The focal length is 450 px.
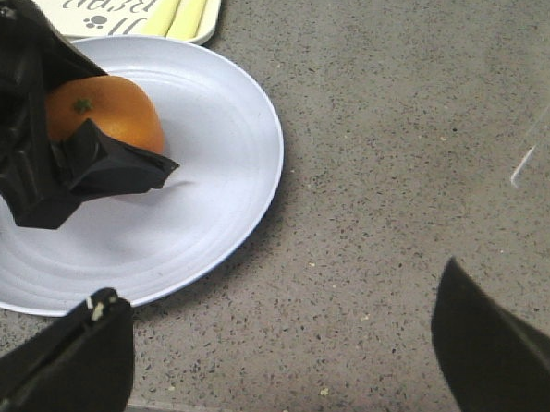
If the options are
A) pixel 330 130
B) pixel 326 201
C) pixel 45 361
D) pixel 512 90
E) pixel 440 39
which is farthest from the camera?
pixel 440 39

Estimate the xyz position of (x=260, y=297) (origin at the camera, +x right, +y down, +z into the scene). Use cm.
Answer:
(-0.9, 5.4, 26.9)

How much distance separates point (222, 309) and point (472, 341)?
0.605 ft

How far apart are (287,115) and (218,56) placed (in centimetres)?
6.8

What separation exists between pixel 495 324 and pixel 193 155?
26.4 centimetres

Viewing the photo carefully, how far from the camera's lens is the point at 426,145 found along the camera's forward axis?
0.340m

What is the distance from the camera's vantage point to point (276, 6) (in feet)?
1.410

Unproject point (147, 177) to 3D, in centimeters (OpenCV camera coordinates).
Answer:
(-7.1, -1.6, 25.4)

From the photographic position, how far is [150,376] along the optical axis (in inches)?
9.54

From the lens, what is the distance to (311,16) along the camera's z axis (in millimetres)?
424

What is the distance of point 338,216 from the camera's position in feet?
0.992

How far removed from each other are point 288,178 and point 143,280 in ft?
0.392

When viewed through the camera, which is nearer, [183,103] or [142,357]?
[142,357]

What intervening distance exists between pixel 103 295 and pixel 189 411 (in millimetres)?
152

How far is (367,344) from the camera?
25.6cm

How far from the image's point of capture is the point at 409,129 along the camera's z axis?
0.348 metres

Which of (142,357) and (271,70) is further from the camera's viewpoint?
(271,70)

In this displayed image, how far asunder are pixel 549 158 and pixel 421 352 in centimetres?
18.6

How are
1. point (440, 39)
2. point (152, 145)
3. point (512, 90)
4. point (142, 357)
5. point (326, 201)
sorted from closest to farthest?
point (142, 357)
point (152, 145)
point (326, 201)
point (512, 90)
point (440, 39)

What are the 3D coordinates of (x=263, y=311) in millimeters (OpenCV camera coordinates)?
(-6, 61, 264)

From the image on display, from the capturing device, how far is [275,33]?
0.407 metres

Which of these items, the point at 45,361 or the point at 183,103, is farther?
the point at 183,103

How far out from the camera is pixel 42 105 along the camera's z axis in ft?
0.682
